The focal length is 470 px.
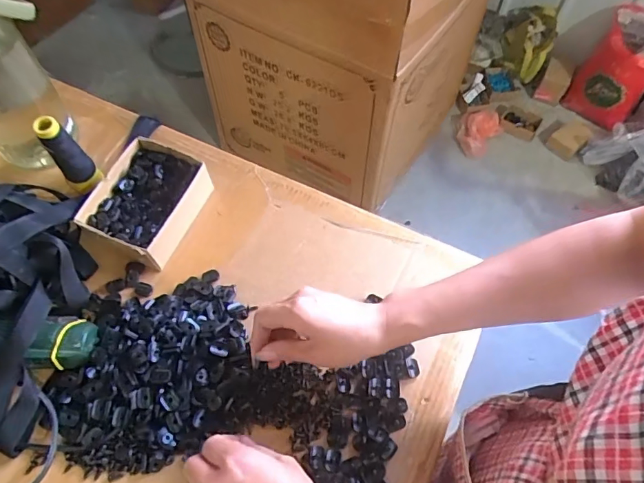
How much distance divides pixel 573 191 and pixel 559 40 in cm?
61.3

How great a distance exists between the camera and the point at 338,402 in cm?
45.5

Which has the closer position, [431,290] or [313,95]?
[431,290]

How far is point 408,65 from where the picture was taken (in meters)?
1.047

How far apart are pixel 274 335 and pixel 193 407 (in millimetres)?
110

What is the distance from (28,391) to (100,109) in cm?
37.9

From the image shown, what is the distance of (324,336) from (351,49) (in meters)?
0.782

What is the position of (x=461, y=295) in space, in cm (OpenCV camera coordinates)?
(11.7, 4.5, 38.9)

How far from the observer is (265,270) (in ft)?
1.778

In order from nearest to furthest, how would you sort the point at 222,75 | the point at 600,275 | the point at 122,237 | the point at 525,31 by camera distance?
the point at 600,275 → the point at 122,237 → the point at 222,75 → the point at 525,31

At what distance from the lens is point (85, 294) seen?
0.503m

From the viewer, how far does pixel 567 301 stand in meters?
0.378

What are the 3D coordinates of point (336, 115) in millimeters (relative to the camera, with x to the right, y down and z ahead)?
(38, -328, 1213)

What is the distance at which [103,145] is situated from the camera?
615 millimetres

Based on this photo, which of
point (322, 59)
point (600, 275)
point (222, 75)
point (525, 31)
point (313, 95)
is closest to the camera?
point (600, 275)

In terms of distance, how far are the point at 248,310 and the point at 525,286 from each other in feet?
0.923

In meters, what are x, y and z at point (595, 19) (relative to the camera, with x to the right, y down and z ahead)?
(1.019, -0.827, 1.737)

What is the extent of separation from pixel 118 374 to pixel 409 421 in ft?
0.928

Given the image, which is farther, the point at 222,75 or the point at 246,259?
the point at 222,75

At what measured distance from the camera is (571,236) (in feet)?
1.235

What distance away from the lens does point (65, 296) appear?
1.611 ft

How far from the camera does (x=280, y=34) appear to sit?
108.8 cm

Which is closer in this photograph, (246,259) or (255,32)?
(246,259)
